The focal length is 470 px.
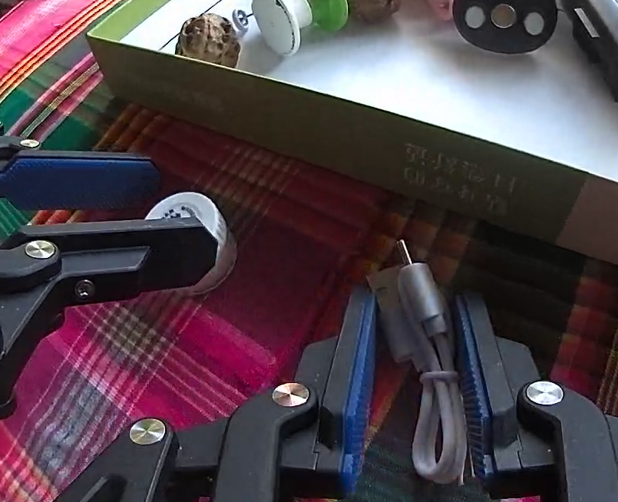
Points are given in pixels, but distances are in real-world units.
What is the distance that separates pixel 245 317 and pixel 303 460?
6.9 cm

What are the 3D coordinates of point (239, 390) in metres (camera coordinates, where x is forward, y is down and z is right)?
(0.128, 0.039, -0.020)

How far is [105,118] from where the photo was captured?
20.3cm

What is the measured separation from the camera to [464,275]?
0.437ft

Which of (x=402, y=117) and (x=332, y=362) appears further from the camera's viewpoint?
(x=402, y=117)

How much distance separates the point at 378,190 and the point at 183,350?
8.1 centimetres

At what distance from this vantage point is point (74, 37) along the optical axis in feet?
0.855

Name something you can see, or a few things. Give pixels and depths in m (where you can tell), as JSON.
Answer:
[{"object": "bottle", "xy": [199, 212]}, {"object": "box", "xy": [338, 139], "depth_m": 0.142}, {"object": "folded grey charging cable", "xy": [426, 323]}]

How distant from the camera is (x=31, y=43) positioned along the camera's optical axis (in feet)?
0.893

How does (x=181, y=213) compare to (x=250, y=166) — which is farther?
(x=250, y=166)

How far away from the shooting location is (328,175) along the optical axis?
0.161 metres

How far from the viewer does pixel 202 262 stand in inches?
4.94

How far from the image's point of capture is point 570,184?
10.7cm

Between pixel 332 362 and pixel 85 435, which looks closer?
pixel 332 362

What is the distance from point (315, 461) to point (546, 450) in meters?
0.038

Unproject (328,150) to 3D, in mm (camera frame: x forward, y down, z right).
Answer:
(149, -32, 6)

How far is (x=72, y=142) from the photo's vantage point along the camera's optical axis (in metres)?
0.199

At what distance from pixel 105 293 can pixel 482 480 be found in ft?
0.286
